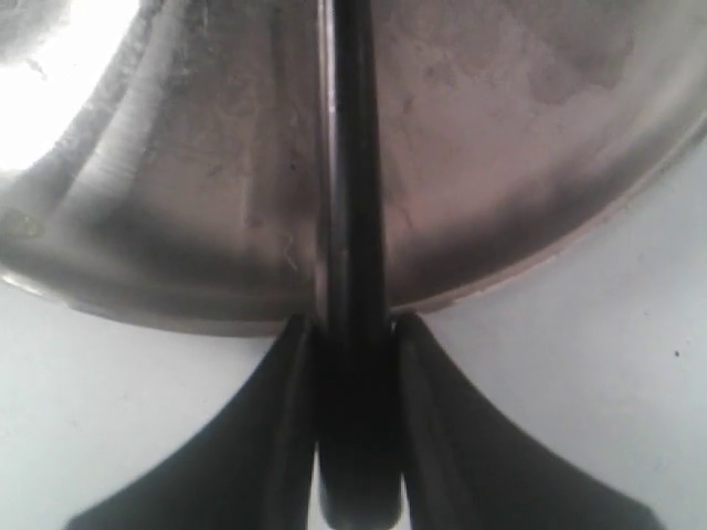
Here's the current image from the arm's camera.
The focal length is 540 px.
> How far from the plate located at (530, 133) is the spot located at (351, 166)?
5.8 centimeters.
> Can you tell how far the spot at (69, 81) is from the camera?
13.8 centimeters.
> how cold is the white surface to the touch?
i can't tell its temperature from a photo.
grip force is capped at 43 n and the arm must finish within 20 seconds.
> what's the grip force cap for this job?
43 n
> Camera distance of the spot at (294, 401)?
9.4 centimeters.
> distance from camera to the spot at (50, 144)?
13.7 centimeters.
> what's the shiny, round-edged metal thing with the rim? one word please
plate
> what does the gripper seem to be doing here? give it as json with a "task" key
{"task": "picking up or placing a long dark object"}
